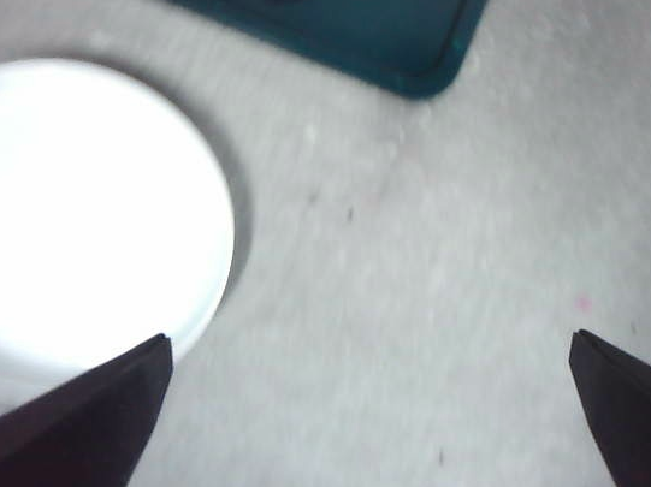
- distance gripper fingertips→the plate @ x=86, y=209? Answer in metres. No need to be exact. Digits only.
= 0.25
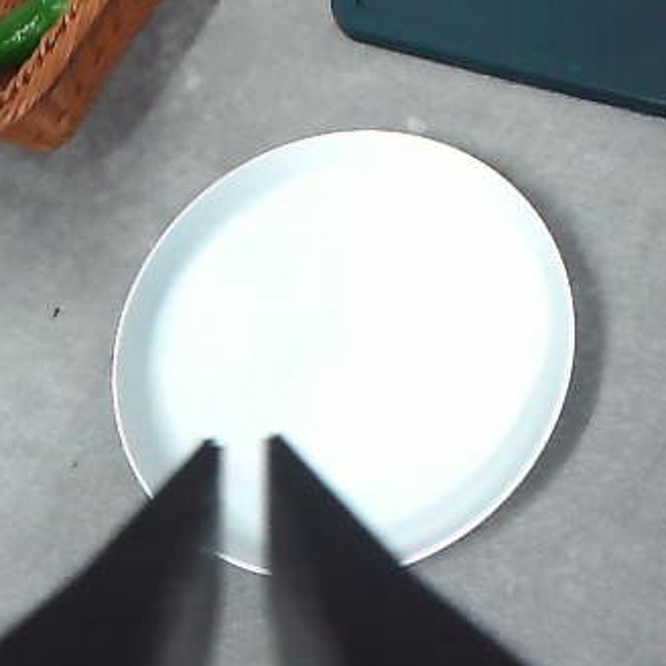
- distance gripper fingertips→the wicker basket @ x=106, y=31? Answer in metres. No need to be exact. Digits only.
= 0.38
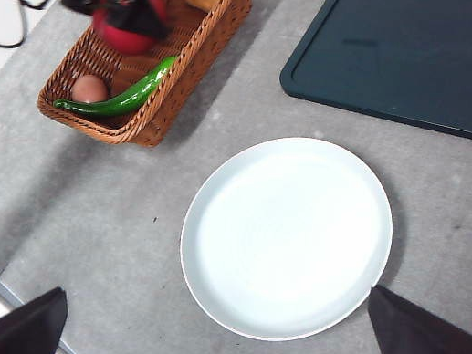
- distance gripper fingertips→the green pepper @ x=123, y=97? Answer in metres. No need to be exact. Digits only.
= 0.42
